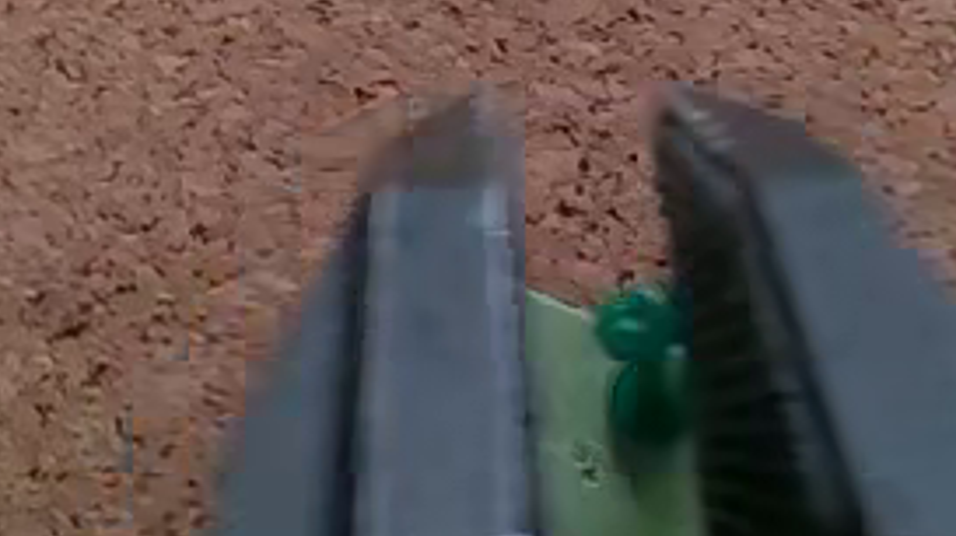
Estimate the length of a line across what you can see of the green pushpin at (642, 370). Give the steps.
Actual size ≈ 1.2 cm
Opposite edges: (632, 288), (651, 445)
Size in the image = √((651 − 632)² + (445 − 288)²) = 158 px
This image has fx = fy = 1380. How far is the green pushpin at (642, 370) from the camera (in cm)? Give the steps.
Depth = focal length × actual size / size in the image = 1380 × 1.2 / 158 = 10.5 cm
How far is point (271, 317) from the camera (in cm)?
11.2
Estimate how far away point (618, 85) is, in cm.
12.1
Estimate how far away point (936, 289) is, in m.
0.072
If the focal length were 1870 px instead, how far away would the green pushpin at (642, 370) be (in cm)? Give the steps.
Depth = focal length × actual size / size in the image = 1870 × 1.2 / 158 = 14.2 cm
